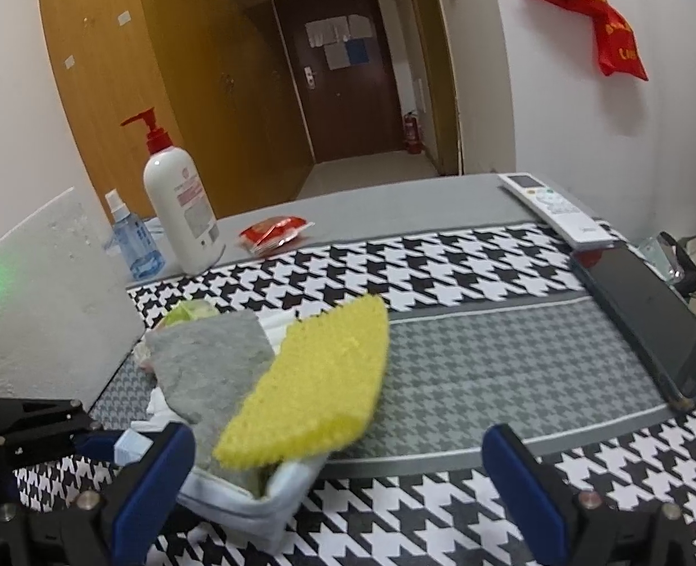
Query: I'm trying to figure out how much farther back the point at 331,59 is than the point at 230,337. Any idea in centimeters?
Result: Roughly 290.1 cm farther from the camera.
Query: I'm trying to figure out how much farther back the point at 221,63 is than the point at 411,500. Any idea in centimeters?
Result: Roughly 146.9 cm farther from the camera.
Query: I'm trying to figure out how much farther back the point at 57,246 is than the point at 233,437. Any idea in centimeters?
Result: Roughly 6.9 cm farther from the camera.
